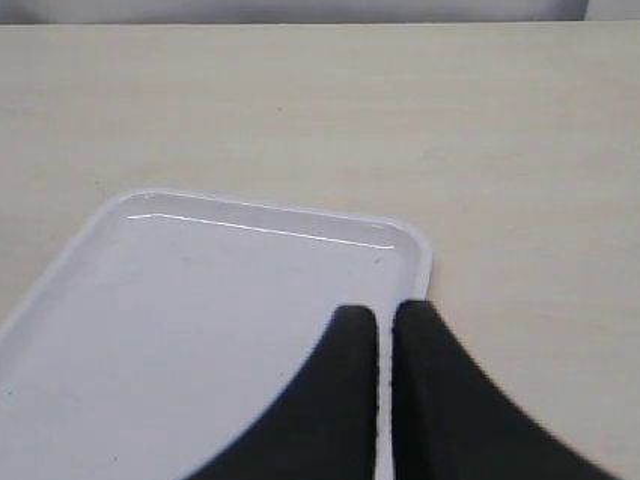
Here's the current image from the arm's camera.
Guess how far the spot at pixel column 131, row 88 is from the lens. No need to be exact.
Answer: Roughly 0.58 meters from the viewpoint.
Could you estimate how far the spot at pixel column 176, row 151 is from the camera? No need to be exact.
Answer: The spot at pixel column 176, row 151 sits about 0.51 meters away.
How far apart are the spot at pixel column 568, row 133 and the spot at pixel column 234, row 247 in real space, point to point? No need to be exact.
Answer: Around 0.27 meters, point to point.
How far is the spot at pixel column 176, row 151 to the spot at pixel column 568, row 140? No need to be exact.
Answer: Estimated: 0.28 meters.
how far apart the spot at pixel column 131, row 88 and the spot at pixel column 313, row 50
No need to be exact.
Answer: Just about 0.16 meters.
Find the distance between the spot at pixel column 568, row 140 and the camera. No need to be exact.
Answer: It's roughly 0.53 meters from the lens.
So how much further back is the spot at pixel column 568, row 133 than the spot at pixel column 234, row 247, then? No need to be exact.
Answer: 0.10 meters behind.
